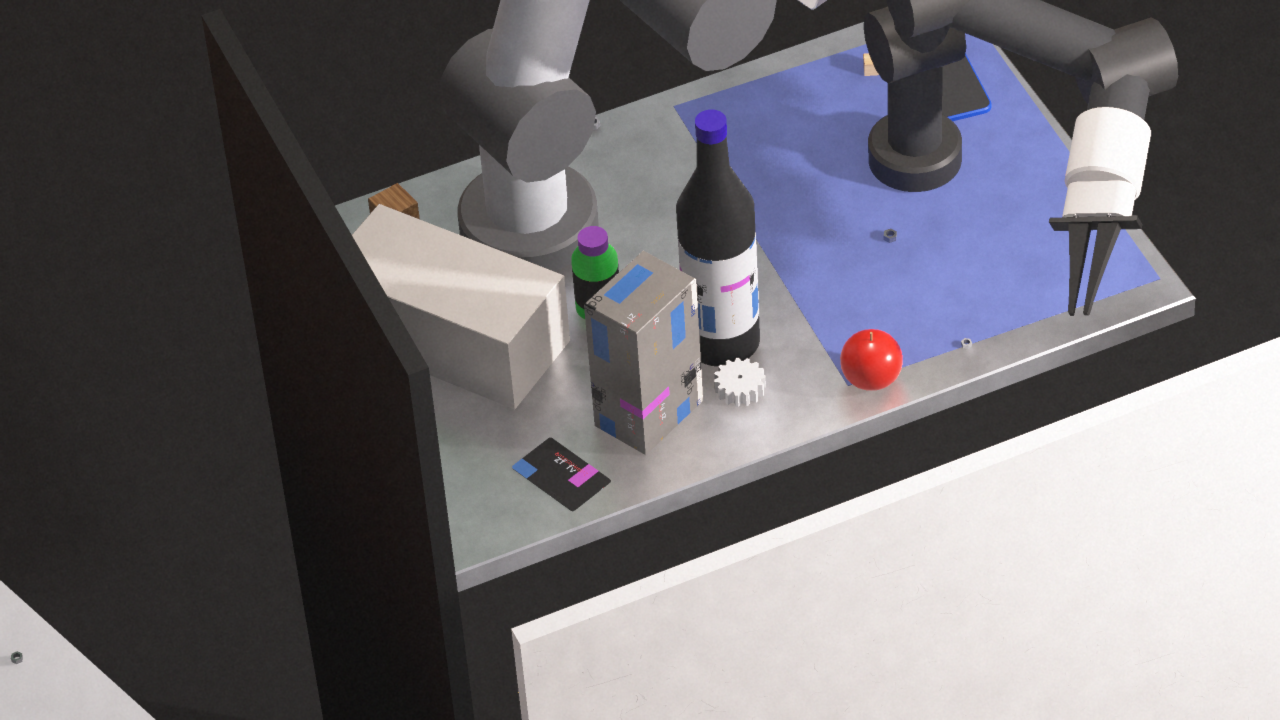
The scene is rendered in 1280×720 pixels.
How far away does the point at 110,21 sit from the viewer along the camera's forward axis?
575.7cm

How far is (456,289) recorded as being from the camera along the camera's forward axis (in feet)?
13.203

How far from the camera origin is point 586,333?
12.867 ft

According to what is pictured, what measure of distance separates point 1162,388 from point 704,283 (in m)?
0.476

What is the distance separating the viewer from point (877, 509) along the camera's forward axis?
3700mm

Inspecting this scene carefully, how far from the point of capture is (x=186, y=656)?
16.270 ft

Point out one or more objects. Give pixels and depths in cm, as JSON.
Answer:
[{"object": "bottle", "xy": [719, 247], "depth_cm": 394.2}, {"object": "card", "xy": [561, 474], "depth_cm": 397.6}]

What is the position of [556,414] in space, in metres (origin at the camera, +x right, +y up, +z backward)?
(-0.082, -0.054, -4.032)

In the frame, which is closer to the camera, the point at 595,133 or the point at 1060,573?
the point at 1060,573

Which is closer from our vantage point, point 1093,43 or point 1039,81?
point 1093,43

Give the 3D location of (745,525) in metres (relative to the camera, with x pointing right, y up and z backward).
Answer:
(0.130, -0.205, -5.057)

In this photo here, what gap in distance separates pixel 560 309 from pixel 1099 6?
71.94 inches

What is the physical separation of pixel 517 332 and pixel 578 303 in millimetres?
144

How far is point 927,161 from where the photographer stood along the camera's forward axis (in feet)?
13.775

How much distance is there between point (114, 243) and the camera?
5.453 metres

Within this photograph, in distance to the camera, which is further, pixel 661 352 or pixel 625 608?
pixel 661 352

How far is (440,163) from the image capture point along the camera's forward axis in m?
5.526

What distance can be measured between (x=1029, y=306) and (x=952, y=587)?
0.392 meters
